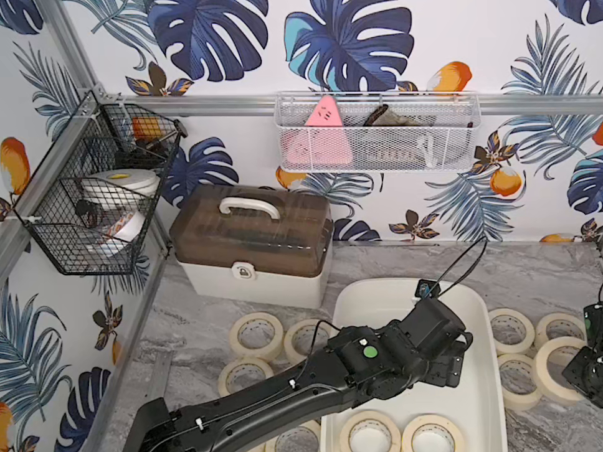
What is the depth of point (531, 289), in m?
1.15
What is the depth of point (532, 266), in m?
1.19
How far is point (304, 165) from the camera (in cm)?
92.9
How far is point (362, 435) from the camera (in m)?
0.90
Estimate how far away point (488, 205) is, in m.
1.17
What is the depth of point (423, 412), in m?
0.93
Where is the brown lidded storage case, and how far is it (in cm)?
(273, 248), 100.9 cm
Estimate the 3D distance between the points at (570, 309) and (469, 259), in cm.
27.2
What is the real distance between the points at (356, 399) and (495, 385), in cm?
45.4
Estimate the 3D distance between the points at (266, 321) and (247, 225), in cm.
21.9
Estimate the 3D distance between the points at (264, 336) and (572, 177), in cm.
81.5
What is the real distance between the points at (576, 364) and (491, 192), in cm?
51.8
